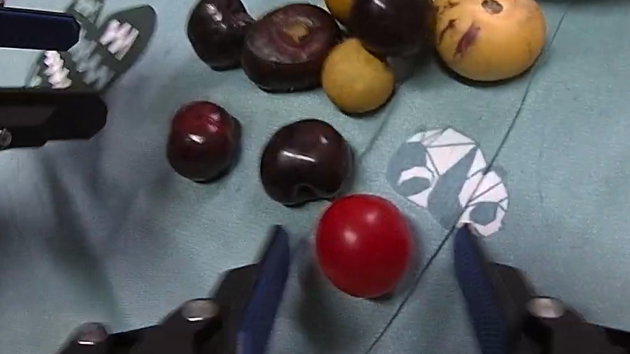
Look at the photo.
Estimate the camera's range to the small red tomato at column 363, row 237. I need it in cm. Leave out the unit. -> 10.9
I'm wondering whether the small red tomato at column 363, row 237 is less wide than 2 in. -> Yes
